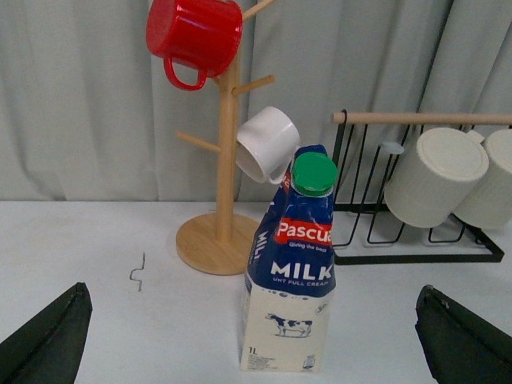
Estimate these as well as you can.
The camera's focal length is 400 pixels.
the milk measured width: 69mm
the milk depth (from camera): 292mm
